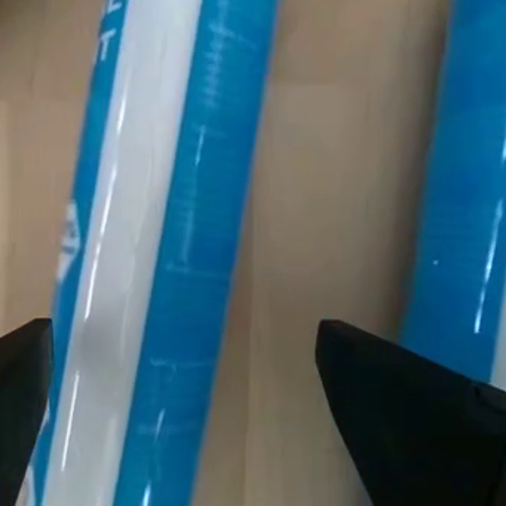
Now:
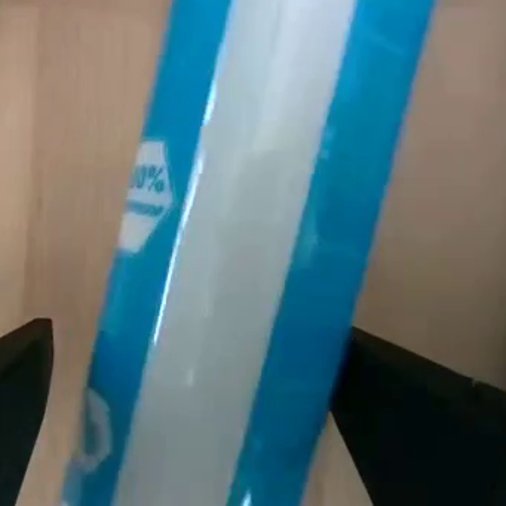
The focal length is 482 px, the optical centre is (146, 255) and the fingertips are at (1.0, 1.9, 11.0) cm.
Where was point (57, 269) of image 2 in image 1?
[26, 295]
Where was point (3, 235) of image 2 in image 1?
out of view
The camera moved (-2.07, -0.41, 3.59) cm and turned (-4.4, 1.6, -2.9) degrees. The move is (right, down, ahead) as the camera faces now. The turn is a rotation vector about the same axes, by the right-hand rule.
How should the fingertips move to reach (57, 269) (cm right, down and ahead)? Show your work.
Match in image 1: (26, 295)
Lens distortion: small
Corrected for the turn = (26, 295) rotated by (4.4, -1.6, 2.9) degrees = (11, 252)
Disparity in x = 11 − 57 = -46 px
Pixels from centre = 11 − 146 = -135 px
Depth = (focal length × move right − pixels from centre × move ahead) / disparity = (482 × (-2.07) − (-135) × 3.59) / (-46) = (-997.74 − (-484.65)) / (-46) = -513.09 / (-46) = 11.2 cm
Right of the camera = (x − centre x) × depth / focal length = (57 − 146) × 11.2 / 482 = -2.1 cm
Down from the camera = (y − centre y) × depth / focal length = (269 − 255) × 11.2 / 482 = 0.3 cm
From the fingertips = (right, down, depth) − fingertips = (-2.1, 0.3, 11.2) − (1.0, 1.9, 11.0) = (-3.1, -1.6, 0.2) cm
Would the fingertips close on that exact spot? maybe
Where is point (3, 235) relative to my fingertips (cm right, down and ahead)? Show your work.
Match in image 1: out of view, so can't triangulate
Depth ≈ 11.8 cm
Right of the camera = (x − centre x) × depth / focal length = (3 − 146) × 11.8 / 482 = -3.5 cm
Down from the camera = (y − centre y) × depth / focal length = (235 − 255) × 11.8 / 482 = -0.5 cm
From the fingertips = (right, down, depth) − fingertips = (-3.5, -0.5, 11.8) − (1.0, 1.9, 11.0) = (-4.5, -2.4, 0.8) cm
Would the fingertips close on that exact spot? no
